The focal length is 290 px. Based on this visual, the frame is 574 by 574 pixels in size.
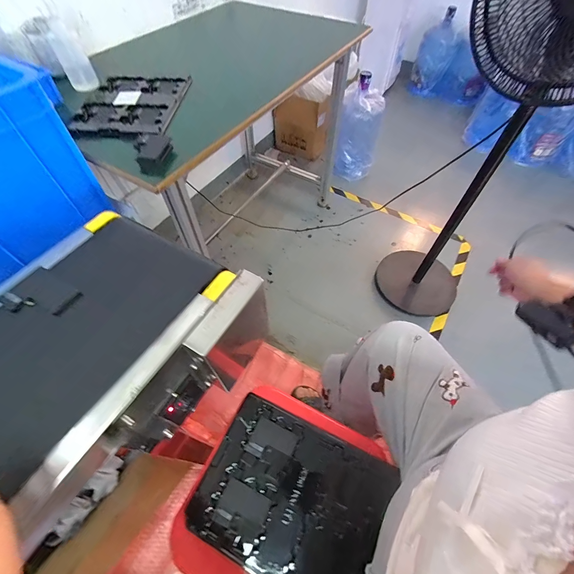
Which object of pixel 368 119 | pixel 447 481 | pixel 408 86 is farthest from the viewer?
pixel 408 86

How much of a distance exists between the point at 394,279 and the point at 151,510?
3.849 ft

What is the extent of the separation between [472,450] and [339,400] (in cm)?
49.5

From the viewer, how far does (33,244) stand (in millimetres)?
513

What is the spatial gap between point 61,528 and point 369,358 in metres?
0.673

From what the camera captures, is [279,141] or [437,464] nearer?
[437,464]

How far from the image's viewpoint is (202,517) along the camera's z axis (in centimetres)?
44.8

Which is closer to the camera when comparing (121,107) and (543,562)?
(543,562)

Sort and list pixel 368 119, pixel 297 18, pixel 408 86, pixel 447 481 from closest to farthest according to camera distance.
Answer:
pixel 447 481 < pixel 297 18 < pixel 368 119 < pixel 408 86

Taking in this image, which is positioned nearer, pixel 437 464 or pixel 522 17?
pixel 437 464

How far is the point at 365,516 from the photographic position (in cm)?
45.6

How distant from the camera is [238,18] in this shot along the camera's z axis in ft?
3.639

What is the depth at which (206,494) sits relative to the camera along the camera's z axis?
461 millimetres

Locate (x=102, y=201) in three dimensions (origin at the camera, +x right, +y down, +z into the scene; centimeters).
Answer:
(-37.0, -17.2, 59.0)

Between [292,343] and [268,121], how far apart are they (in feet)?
4.413

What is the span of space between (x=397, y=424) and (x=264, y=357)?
0.663 meters

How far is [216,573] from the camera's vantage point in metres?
0.438

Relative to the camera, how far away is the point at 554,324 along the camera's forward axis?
39.0cm

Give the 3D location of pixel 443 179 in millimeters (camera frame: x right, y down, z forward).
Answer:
(803, -550, 1505)

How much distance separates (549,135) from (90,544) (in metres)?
2.557

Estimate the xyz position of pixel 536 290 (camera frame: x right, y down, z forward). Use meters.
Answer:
(0.416, 0.005, 0.489)

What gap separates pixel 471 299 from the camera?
183.6cm

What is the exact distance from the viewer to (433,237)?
1.516m
